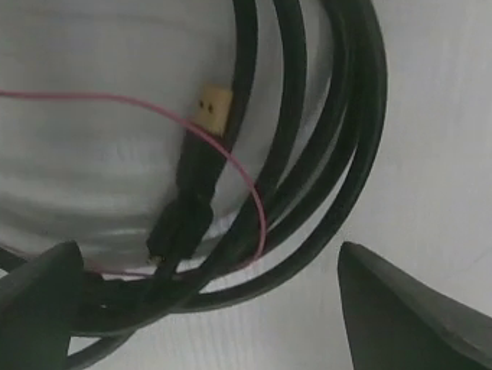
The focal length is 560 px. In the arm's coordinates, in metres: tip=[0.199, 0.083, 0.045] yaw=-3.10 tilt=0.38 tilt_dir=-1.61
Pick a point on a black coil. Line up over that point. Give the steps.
Black coil: pixel (354, 87)
Where the gripper would land: (204, 223)
Gap right in the picture ≈ 0.039 m
Gap up in the picture ≈ 0.041 m
Picture right, in the arm's axes = (cos(yaw), sin(yaw)) = (cos(-3.10), sin(-3.10)) = (-0.999, -0.042)
Picture up, in the arm's axes = (-sin(yaw), cos(yaw)) = (0.042, -0.999)
Move = gap right × picture right + gap up × picture up = 0.039 × (-0.999, -0.042) + 0.041 × (0.042, -0.999) = (-0.037, -0.043) m
Goal = tip + move = (0.199, 0.083) + (-0.037, -0.043) = (0.162, 0.040) m
Length of the move = √((-0.037)² + (-0.043)²) = 0.057 m
Already lined up (within 0.02 m)? 0.057 ≥ 0.02, so no
